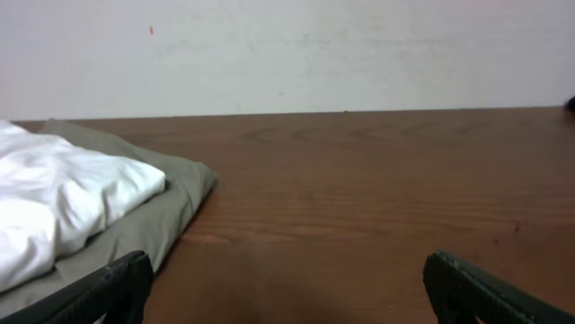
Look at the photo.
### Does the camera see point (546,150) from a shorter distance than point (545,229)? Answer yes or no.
No.

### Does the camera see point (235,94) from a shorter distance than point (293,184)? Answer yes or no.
No.

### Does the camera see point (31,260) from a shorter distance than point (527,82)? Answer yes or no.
Yes.

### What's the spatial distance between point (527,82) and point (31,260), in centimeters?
83.6cm.

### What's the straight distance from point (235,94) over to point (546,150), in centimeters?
55.7cm.

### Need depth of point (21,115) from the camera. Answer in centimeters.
58.1cm.

